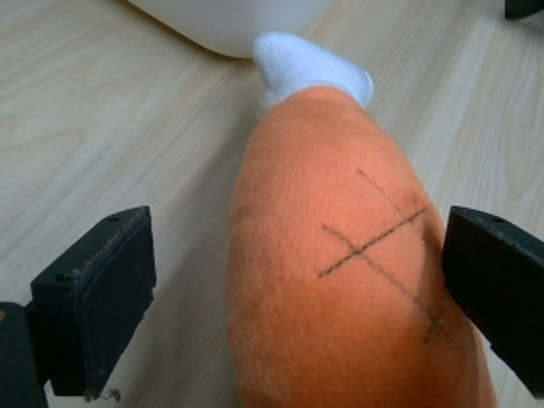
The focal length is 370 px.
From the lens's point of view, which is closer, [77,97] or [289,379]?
[289,379]

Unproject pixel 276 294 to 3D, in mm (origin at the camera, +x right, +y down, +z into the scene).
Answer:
(1, 19, 78)

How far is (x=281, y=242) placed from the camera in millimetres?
82

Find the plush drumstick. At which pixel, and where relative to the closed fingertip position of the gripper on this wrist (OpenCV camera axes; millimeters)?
[347, 281], offset (8, 9, -36)

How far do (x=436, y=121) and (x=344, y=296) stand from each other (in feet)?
0.476

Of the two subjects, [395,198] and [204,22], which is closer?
[395,198]

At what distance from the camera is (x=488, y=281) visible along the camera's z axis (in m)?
0.078

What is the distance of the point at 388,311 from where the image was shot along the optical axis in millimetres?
77

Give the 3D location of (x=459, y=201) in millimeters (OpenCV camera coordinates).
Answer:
(85, -1, 168)

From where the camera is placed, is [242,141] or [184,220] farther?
[242,141]

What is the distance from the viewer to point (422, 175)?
169 millimetres

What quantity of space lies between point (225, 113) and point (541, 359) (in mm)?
130

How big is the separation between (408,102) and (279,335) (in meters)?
0.155

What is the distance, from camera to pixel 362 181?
90mm

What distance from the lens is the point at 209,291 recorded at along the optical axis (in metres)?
0.121

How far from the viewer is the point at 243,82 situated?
16.6 centimetres

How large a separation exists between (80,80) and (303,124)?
98 millimetres

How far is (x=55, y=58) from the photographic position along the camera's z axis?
0.145 m
